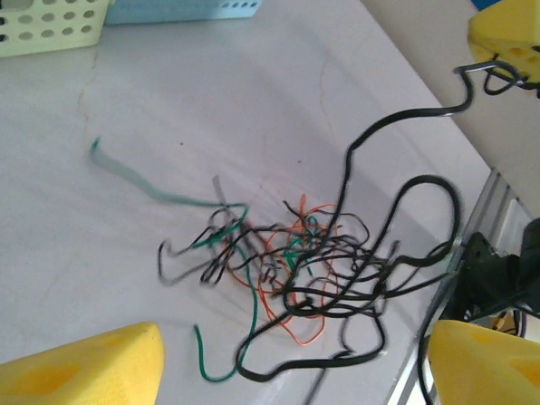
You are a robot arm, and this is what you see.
Query: Along the gripper's pointing direction, how far is the fingertip plane from the blue basket at (x=136, y=5) (m)? Leave out the unit.
Result: 0.286
Query: Does the pale green basket at (x=61, y=19) appear on the left or right relative to the tool tip?
Result: left
Query: Is the pale green basket at (x=61, y=19) beyond where the jaws end up after a 0.1 m advance along their pointing direction? Answer yes or no.
Result: Yes.
Query: What's the planar correction from the current tool axis to the blue basket at (x=136, y=5) (m)?
Result: left: 0.139; up: 0.097
Query: Which way, up or down in its own camera frame, should the end effector shift to point directly at the pale green basket at (x=61, y=19)?
Result: up
